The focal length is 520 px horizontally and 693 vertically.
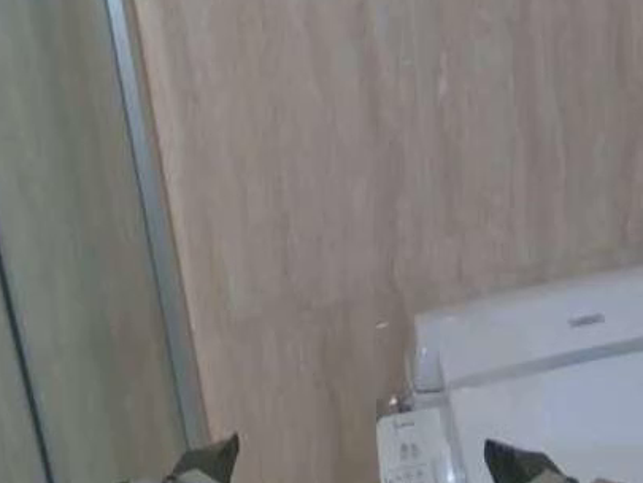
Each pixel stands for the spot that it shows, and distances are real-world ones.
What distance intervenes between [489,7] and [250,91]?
0.395 m

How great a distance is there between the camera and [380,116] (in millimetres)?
860

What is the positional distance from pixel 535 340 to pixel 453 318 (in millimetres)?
144

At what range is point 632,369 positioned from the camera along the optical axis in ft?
1.835

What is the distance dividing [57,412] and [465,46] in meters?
0.832

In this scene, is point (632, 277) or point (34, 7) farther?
point (34, 7)

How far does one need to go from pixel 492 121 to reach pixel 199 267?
529 millimetres

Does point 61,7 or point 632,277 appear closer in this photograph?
point 632,277

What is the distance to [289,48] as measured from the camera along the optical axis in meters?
0.853

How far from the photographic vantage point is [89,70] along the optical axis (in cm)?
87.0

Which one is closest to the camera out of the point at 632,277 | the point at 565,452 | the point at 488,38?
the point at 565,452

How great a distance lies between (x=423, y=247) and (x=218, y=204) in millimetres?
353

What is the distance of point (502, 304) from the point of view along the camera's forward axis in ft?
2.524

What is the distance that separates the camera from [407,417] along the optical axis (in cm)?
69.4

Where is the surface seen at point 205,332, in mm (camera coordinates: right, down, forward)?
(-204, 123, 924)

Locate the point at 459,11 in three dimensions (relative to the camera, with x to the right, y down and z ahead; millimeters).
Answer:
(220, -271, 833)

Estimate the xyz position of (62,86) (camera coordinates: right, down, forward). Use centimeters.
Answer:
(-41.9, -18.7, 87.8)

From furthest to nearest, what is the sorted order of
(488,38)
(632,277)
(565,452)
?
(488,38), (632,277), (565,452)

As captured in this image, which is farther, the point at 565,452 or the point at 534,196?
the point at 534,196

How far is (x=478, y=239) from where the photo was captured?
0.883m

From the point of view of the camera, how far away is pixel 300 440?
0.938 metres

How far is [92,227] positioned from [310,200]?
0.366m

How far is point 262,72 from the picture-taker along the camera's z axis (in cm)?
86.0
